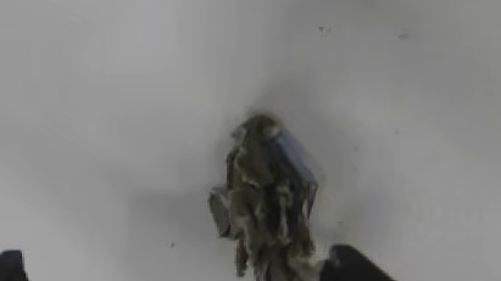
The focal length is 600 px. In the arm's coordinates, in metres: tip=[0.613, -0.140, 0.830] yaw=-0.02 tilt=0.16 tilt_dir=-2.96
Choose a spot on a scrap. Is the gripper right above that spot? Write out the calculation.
Scrap: at (270, 212)
Where the gripper would land: (192, 170)
Offset right in the picture: about 0.020 m
Offset up in the picture: about -0.002 m
Picture right, in the arm's axes = (cos(yaw), sin(yaw)) = (cos(-0.02), sin(-0.02)) = (1.000, -0.020)
Picture up, in the arm's axes = (-sin(yaw), cos(yaw)) = (0.020, 1.000)
Move = offset right * picture right + offset up * picture up = 0.020 * (1.000, -0.020) + (-0.002) * (0.020, 1.000) = (0.020, -0.002) m
New position = tip + move = (0.613, -0.140) + (0.020, -0.002) = (0.633, -0.142) m
Distance to move = sqrt(0.020^2 + (-0.002)^2) = 0.02010 m
Lined up (within 0.02 m)? 0.02010 >= 0.02, so no
